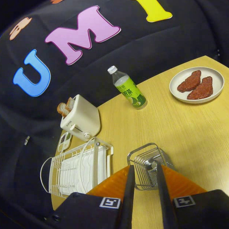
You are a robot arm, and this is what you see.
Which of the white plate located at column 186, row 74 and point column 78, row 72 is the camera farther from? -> point column 78, row 72
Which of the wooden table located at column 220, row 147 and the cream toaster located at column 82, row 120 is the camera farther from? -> cream toaster
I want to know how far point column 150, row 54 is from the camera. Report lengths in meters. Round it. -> 0.56
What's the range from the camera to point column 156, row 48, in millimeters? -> 527
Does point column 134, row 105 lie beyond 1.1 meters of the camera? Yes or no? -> no
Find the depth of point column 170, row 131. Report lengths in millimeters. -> 314
